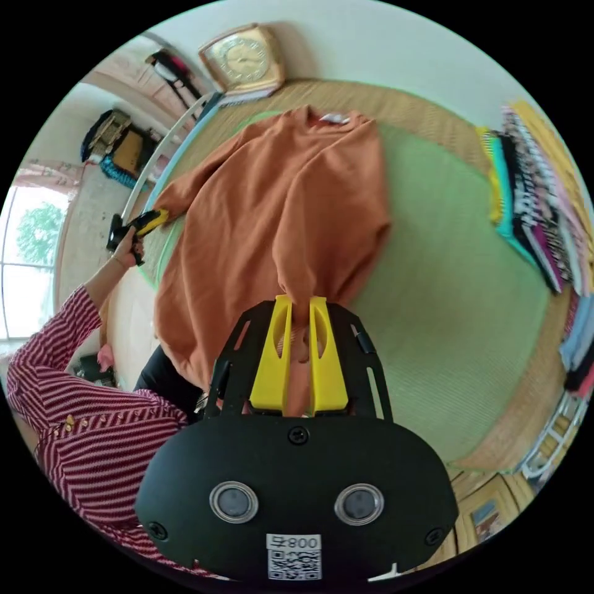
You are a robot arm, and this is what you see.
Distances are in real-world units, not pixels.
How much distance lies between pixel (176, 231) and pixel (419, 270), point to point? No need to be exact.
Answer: 49 cm
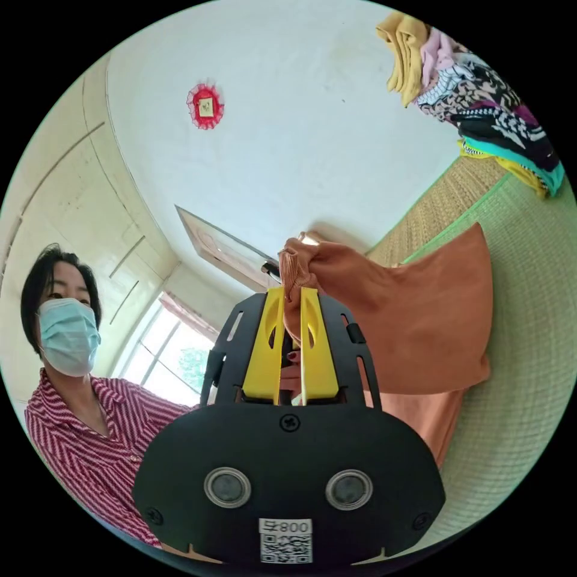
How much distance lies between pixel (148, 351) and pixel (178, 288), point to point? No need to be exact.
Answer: 135 cm
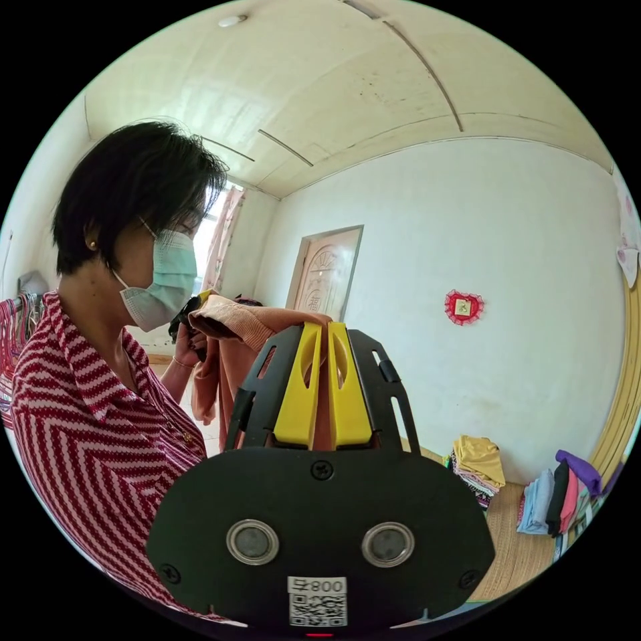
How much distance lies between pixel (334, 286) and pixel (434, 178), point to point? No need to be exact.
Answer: 132 cm
